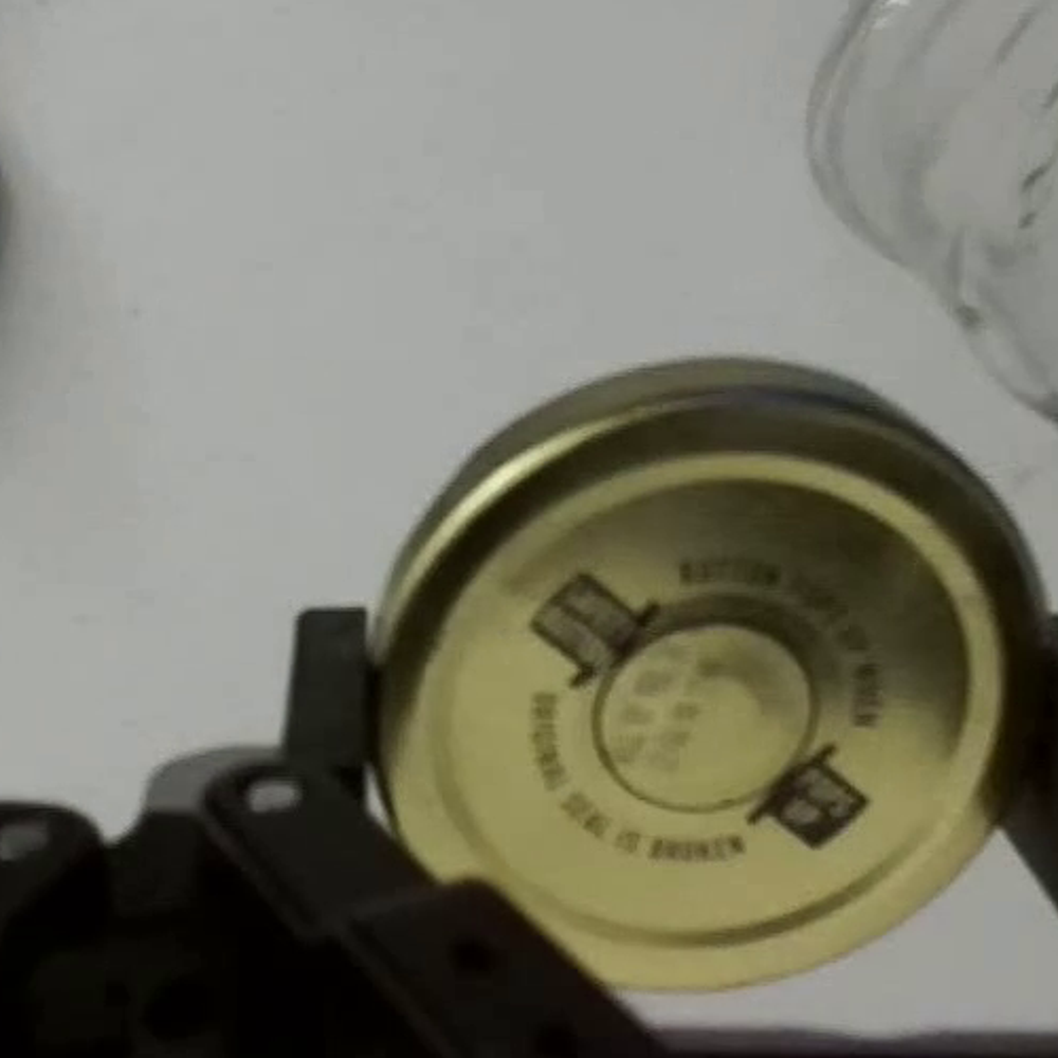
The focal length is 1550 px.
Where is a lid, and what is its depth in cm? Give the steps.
Location: (705, 642)
Opposite edges: (440, 500), (981, 840)
Apparent size = sqrt((981 - 440)^2 + (840 - 500)^2) = 639 px
Actual size ≈ 6.4 cm
Distance from the camera = focal length * actual size / apparent size = 1550 * 6.4 / 639 = 15.5 cm
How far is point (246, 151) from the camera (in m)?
0.363
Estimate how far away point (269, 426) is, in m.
0.391
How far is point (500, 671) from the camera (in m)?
0.144
